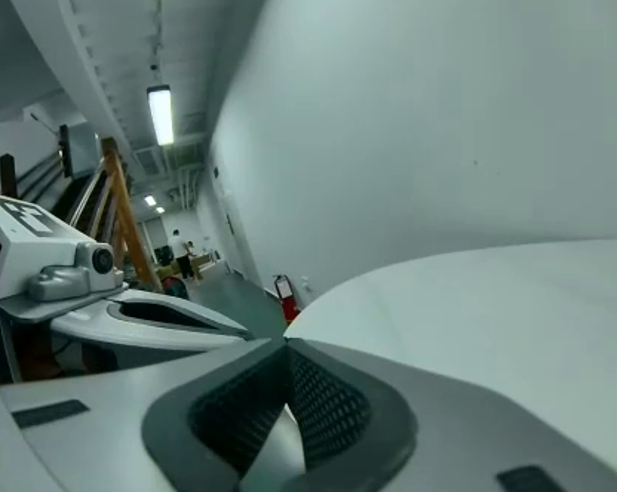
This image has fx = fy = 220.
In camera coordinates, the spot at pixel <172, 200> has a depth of 425.6 cm.
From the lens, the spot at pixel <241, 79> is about 138.2 cm away.
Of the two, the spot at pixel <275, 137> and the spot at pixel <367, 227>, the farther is the spot at pixel <275, 137>.
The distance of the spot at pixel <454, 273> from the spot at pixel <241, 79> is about 180.6 cm.
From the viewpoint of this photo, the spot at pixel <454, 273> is 46.1 cm away.
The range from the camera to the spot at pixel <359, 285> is 57.6 cm.
